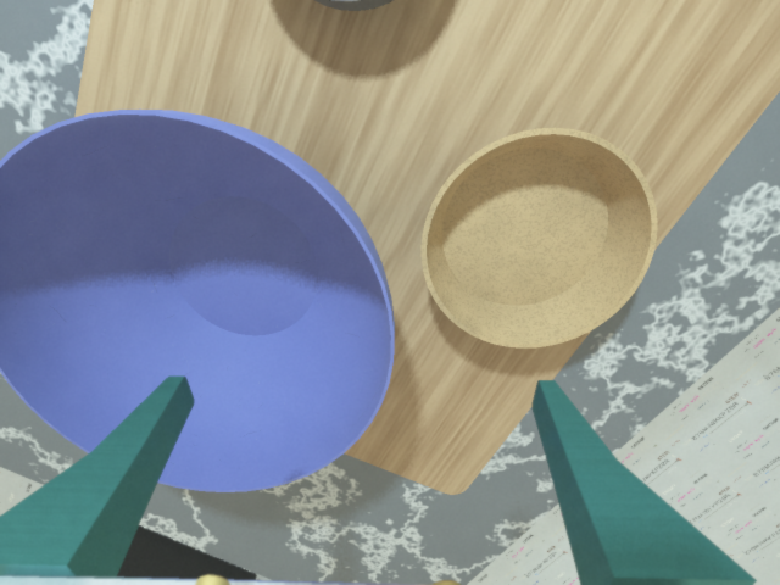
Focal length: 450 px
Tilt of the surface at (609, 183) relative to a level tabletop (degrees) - 69°
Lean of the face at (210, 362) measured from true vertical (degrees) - 47°
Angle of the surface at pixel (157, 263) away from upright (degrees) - 53°
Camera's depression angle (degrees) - 65°
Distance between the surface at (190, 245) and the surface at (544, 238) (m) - 0.20 m
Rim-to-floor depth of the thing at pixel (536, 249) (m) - 0.03 m
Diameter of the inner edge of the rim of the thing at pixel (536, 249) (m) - 0.11 m
